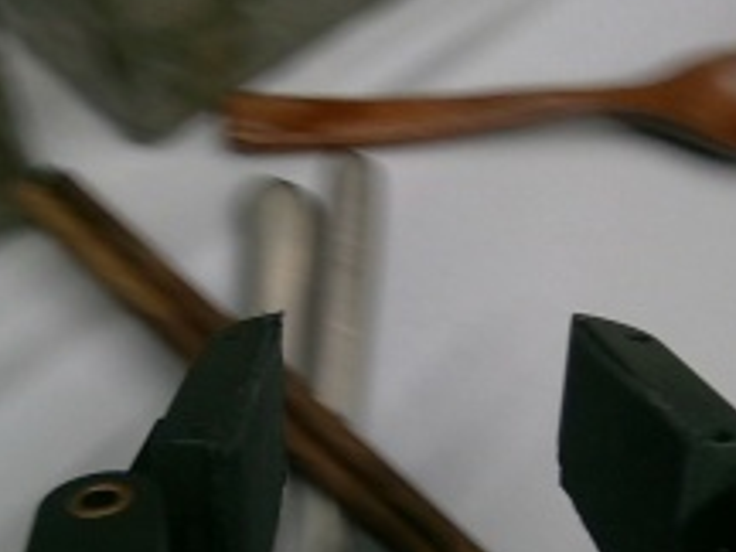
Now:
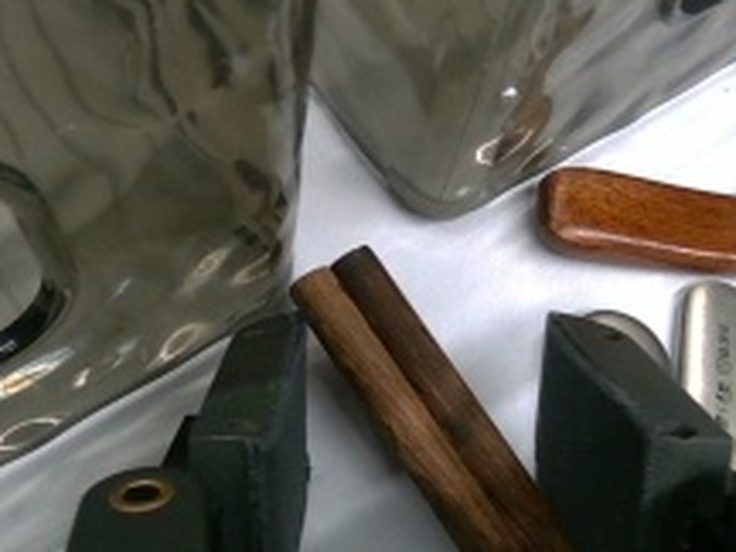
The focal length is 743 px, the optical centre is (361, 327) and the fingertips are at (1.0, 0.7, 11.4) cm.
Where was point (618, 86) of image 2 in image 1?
[261, 30]
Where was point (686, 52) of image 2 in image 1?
[311, 4]
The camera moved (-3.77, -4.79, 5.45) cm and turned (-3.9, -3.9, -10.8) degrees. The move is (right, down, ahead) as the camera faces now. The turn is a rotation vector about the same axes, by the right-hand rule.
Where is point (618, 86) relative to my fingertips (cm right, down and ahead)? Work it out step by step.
In image 1: (261, 30)
Lens distortion: small
Corrected for the turn = (261, 30) rotated by (3.9, 3.9, 10.8) degrees = (373, -38)
Parallax in x = 373 − 618 = -245 px
Pixels from centre = 373 − 361 = 12 px
Depth = (focal length × move right − pixels from centre × move ahead) ÷ parallax = (743 × (-3.77) − 12 × 5.45) ÷ (-245) = (-2801.11 − 65.4) ÷ (-245) = -2866.51 ÷ (-245) = 11.7 cm
Right of the camera = (x − centre x) × depth ÷ focal length = (618 − 361) × 11.7 ÷ 743 = 4.0 cm
Down from the camera = (y − centre y) × depth ÷ focal length = (86 − 327) × 11.7 ÷ 743 = -3.8 cm
From the fingertips = (right, down, depth) − fingertips = (4.0, -3.8, 11.7) − (1.0, 0.7, 11.4) = (3.0, -4.5, 0.3) cm
Between the fingers? no
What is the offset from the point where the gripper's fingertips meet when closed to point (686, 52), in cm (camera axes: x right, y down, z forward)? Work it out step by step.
In image 1: (311, 4)
Lens distortion: small
Corrected for the turn = (311, 4) rotated by (3.9, 3.9, 10.8) degrees = (429, -57)
Parallax in x = 429 − 686 = -257 px
Pixels from centre = 429 − 361 = 68 px
Depth = (focal length × move right − pixels from centre × move ahead) ÷ parallax = (743 × (-3.77) − 68 × 5.45) ÷ (-257) = (-2801.11 − 370.6) ÷ (-257) = -3171.71 ÷ (-257) = 12.3 cm
Right of the camera = (x − centre x) × depth ÷ focal length = (686 − 361) × 12.3 ÷ 743 = 5.4 cm
Down from the camera = (y − centre y) × depth ÷ focal length = (52 − 327) × 12.3 ÷ 743 = -4.6 cm
From the fingertips = (right, down, depth) − fingertips = (5.4, -4.6, 12.3) − (1.0, 0.7, 11.4) = (4.4, -5.3, 0.9) cm
Between the fingers? no
